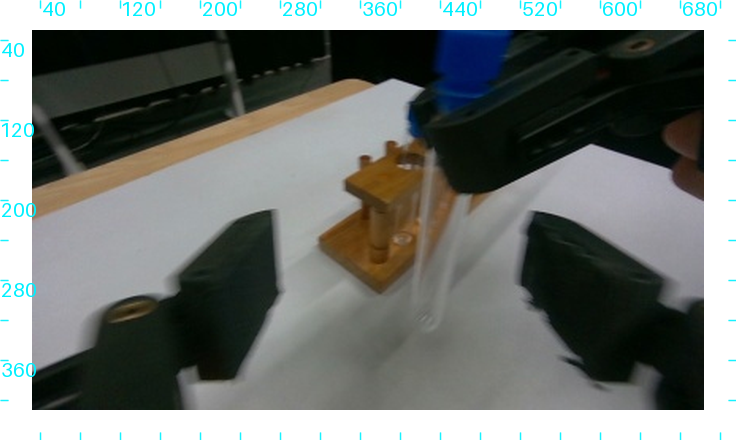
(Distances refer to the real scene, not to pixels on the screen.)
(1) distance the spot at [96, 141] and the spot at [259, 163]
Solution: 1764 mm.
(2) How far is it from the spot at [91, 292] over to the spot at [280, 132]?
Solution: 265 mm.
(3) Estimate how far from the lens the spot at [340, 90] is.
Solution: 594 mm.
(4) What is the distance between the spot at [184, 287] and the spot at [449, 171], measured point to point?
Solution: 69 mm.
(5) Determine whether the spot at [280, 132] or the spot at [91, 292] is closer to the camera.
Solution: The spot at [91, 292].
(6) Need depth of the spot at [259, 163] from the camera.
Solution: 382 mm.
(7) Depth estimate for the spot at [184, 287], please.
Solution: 65 mm.
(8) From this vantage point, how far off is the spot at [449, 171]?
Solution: 94 mm.
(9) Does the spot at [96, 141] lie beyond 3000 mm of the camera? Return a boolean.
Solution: False
